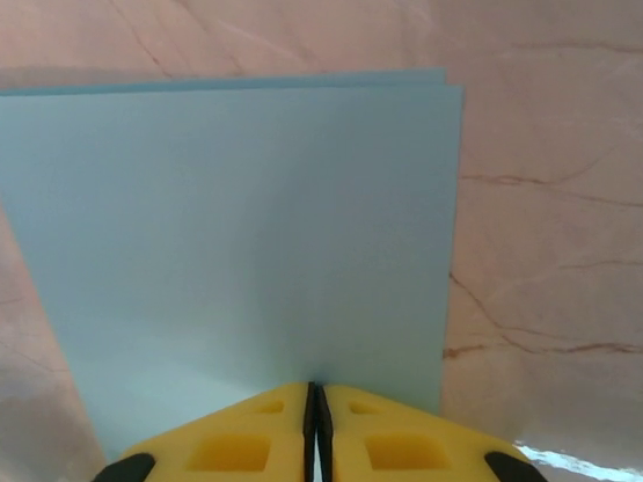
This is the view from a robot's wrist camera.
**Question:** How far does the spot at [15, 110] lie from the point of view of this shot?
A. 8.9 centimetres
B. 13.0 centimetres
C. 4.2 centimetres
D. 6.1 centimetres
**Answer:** A. 8.9 centimetres

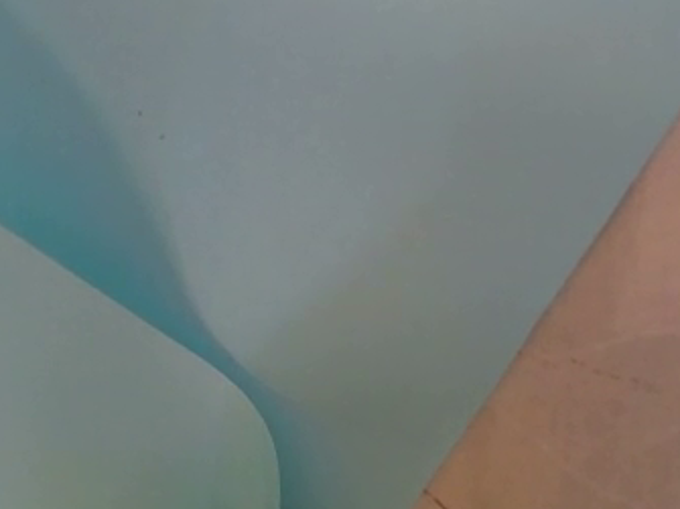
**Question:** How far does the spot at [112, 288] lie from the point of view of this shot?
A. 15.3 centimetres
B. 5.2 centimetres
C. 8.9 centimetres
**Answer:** C. 8.9 centimetres

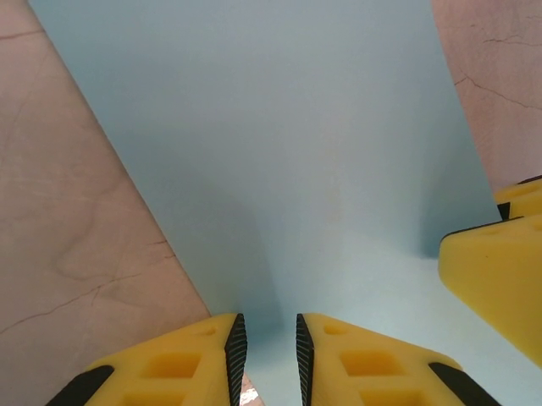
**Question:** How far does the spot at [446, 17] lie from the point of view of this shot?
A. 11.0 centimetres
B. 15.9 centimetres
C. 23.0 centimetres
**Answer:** A. 11.0 centimetres

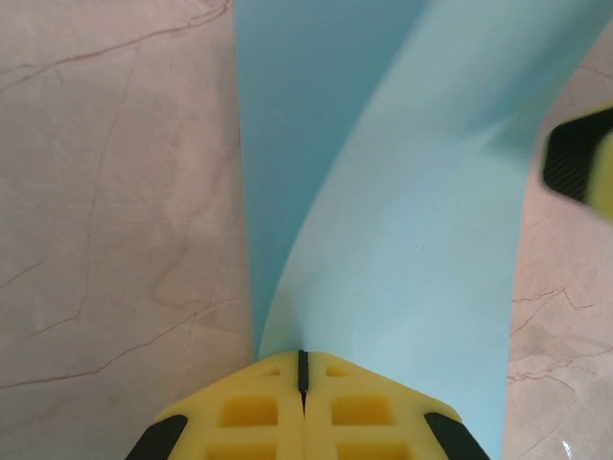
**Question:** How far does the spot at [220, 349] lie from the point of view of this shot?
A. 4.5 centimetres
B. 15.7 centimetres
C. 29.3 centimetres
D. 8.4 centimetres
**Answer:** D. 8.4 centimetres

